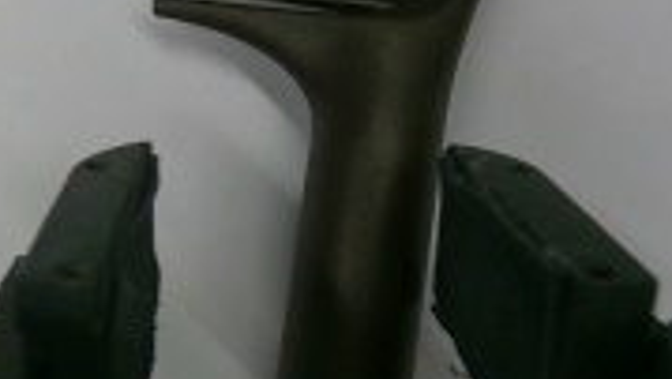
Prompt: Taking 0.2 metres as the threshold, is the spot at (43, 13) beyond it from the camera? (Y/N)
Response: N

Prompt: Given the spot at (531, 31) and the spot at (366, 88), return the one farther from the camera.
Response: the spot at (531, 31)

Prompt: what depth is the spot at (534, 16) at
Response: 0.132 metres

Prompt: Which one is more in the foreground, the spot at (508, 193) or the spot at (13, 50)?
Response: the spot at (508, 193)

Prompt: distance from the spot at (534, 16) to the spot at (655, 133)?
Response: 0.026 metres

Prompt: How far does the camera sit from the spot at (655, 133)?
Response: 0.133 metres

